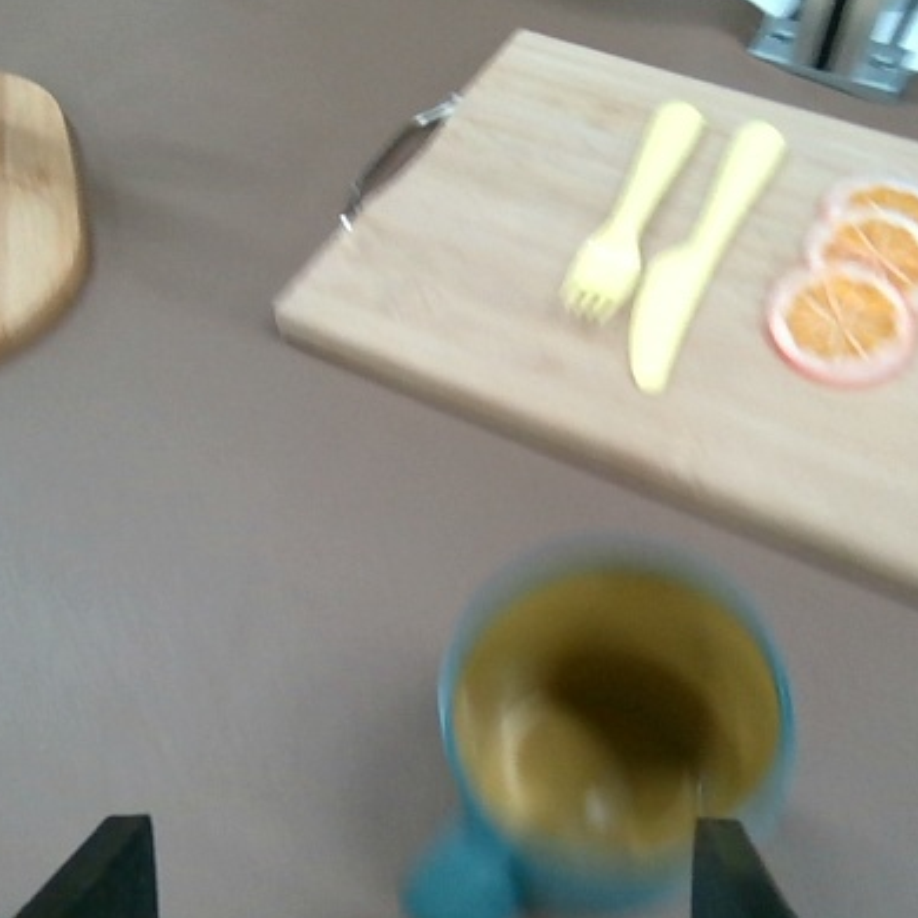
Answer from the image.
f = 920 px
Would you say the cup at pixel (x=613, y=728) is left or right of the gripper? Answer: Right.
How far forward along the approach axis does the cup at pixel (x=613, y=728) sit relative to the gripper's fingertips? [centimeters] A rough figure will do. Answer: Around 12 centimetres.
